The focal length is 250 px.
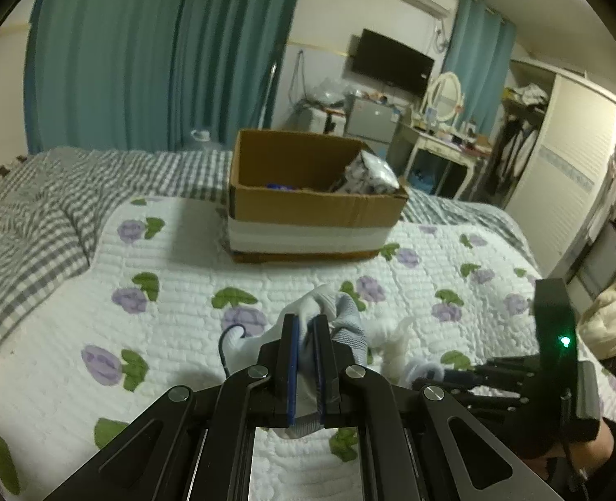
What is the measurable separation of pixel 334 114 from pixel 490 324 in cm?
171.5

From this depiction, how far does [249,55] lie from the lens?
159.9cm

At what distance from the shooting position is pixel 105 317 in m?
0.20

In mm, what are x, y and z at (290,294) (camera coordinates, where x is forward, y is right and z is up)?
(303, -20, -53)

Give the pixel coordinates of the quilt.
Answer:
[182,278]

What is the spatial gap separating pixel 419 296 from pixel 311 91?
2.03 m

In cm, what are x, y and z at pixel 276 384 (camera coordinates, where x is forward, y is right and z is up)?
(7.1, -1.0, -4.2)

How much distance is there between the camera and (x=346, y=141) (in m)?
0.42

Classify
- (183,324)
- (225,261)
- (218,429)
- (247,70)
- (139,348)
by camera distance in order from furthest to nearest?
(247,70) > (225,261) > (183,324) > (139,348) > (218,429)

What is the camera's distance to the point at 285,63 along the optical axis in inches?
65.64

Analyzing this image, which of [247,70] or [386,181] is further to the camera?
[247,70]

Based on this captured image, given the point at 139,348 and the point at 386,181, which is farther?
the point at 386,181

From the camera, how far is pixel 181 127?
1844 mm

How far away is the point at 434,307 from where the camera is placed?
1.055ft

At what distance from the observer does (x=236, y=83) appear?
173.7 centimetres

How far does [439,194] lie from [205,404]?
2.95m

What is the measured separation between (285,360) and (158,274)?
0.843 feet

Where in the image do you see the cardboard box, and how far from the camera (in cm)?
(306,195), 26.1 cm

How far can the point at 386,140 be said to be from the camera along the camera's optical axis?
1.83m
